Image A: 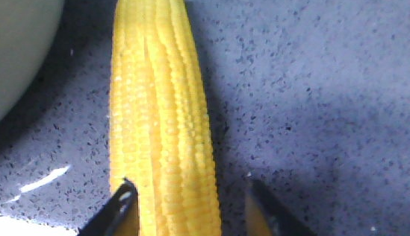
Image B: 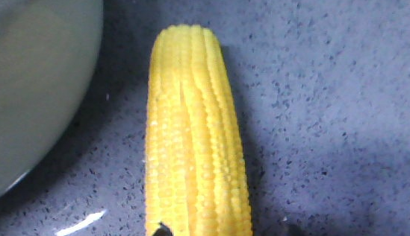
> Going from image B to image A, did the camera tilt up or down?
down
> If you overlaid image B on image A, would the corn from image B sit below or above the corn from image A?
below
